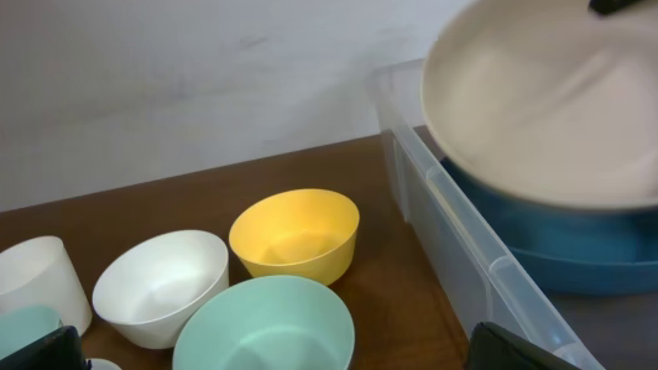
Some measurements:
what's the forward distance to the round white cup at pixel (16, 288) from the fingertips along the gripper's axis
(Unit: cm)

That'd be 17.5 cm.

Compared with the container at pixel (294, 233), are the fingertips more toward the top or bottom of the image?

The fingertips are closer to the bottom edge than the container at pixel (294, 233).

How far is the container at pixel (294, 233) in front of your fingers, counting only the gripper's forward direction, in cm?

29.8 cm along the approach axis.

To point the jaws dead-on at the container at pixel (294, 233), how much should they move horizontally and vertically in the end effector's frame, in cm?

To center the container at pixel (294, 233) on the tool axis, the gripper moves 1.5 cm right and 14.2 cm down.

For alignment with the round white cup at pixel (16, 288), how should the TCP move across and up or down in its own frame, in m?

The gripper should go 0.202 m left and 0.120 m down.

